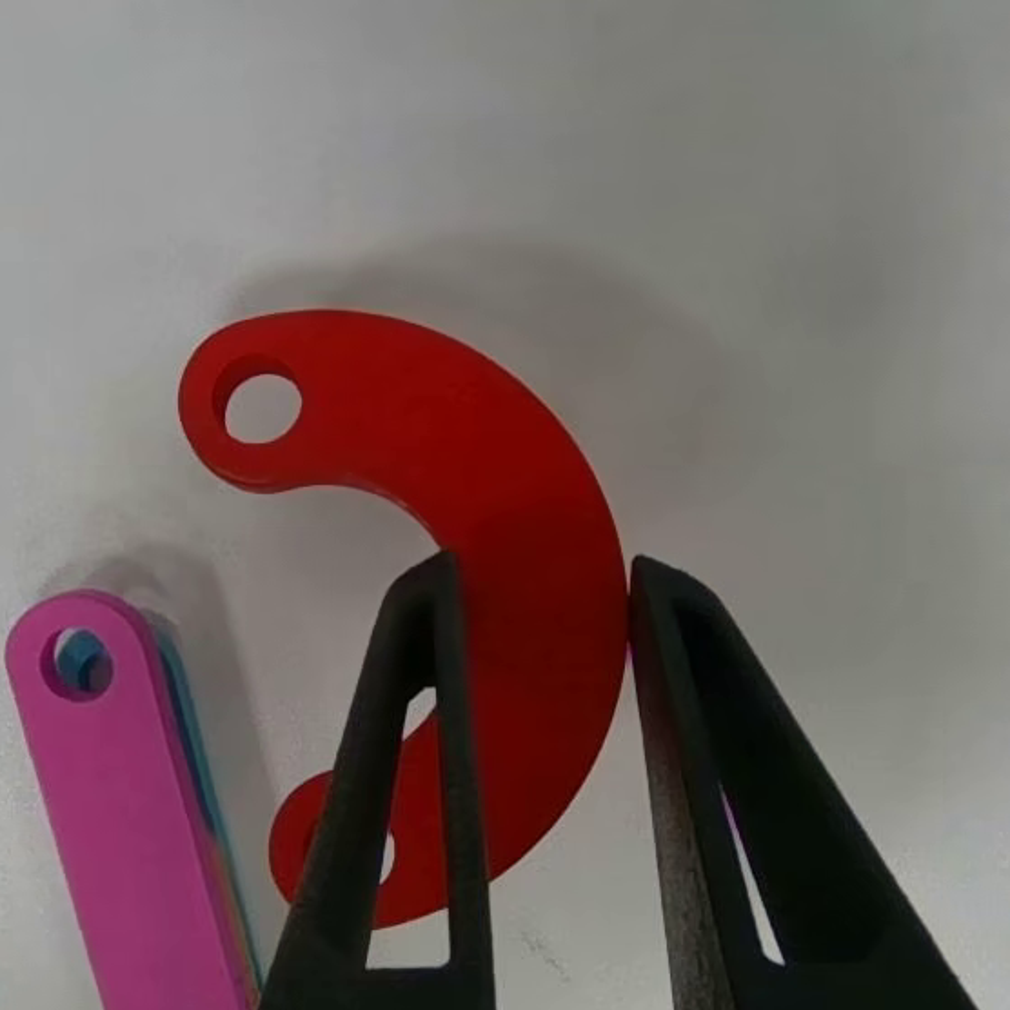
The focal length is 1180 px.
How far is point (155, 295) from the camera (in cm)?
15.0
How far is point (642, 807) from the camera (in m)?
0.16
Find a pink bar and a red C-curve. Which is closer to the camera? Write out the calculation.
Pink bar: at (102, 738), depth ≈ 15.3 cm
Red C-curve: at (425, 429), depth ≈ 12.9 cm
Depths: 12.9 < 15.3
Answer: red C-curve
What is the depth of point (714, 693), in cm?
10.9
